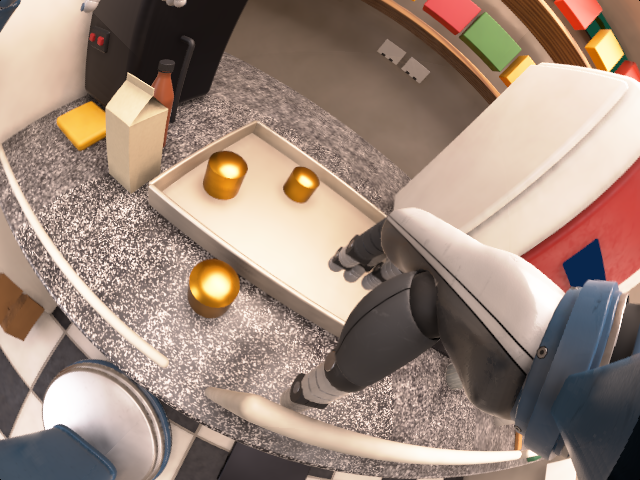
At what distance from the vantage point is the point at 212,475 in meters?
0.686

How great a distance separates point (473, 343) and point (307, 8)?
6.560 ft

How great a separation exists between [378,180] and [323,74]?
43.86 inches

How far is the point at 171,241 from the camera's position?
0.387 metres

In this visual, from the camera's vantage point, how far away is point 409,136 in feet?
5.215

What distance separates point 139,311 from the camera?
294 millimetres

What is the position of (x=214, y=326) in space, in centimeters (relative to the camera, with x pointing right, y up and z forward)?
(-17.4, -14.3, 35.4)

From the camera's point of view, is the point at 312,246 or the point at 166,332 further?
the point at 312,246

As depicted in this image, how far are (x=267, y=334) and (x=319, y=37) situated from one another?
72.38 inches

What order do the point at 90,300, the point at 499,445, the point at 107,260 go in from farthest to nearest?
the point at 499,445
the point at 107,260
the point at 90,300

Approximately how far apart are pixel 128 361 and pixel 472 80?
1.747 meters

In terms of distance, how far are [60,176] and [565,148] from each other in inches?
38.61

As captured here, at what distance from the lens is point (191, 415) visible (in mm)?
254

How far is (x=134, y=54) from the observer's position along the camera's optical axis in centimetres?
29.6

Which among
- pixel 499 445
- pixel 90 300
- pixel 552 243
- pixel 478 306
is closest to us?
pixel 478 306

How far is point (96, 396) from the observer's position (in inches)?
18.46

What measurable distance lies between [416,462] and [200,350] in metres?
0.332

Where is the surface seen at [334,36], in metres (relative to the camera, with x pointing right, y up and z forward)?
(0.101, 1.420, 1.258)

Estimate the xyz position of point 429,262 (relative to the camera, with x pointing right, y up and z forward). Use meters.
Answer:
(0.049, -0.010, 0.100)

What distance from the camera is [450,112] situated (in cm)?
136.0

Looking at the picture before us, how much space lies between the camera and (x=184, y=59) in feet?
1.302

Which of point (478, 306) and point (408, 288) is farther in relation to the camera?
point (408, 288)

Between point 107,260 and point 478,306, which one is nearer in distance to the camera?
point 478,306
